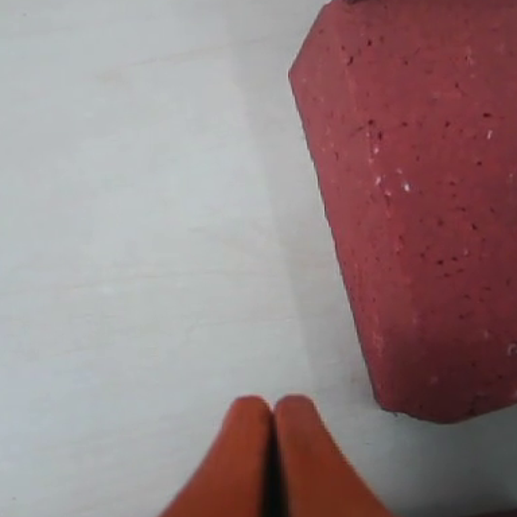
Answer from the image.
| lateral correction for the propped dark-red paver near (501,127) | right |
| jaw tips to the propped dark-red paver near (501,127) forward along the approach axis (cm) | 8 |
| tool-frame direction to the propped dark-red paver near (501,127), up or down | up |
